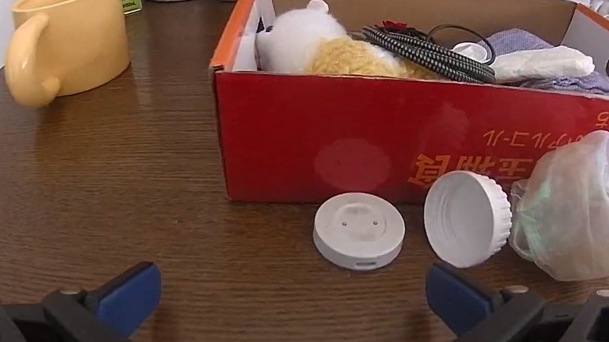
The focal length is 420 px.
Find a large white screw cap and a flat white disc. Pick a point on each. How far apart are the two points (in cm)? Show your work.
Large white screw cap: pixel (467, 219), depth ≈ 16.1 cm
Flat white disc: pixel (359, 233), depth ≈ 17.7 cm
Difference across the image ≈ 4.4 cm
Depth difference = 17.7 − 16.1 = 1.6 cm
Distance = √(difference across the image² + depth difference²) = √(4.4² + 1.6²) = 4.7 cm
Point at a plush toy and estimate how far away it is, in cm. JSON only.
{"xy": [325, 41], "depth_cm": 21.8}
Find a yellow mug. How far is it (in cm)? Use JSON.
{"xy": [73, 41], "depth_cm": 27.2}
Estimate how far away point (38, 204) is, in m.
0.20
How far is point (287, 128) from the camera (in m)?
0.17
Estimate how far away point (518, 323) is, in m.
0.07
